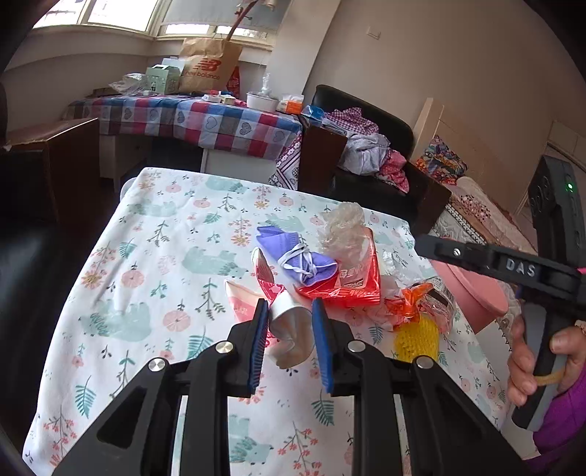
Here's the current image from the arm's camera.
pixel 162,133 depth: 81.0cm
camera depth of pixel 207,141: 85.9cm
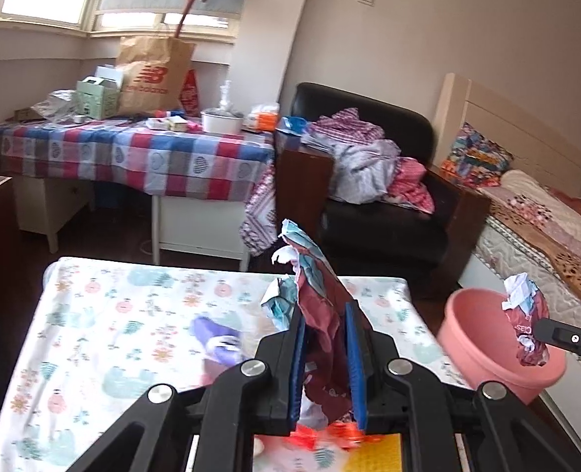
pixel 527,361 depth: 17.3cm
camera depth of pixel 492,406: 5.2cm
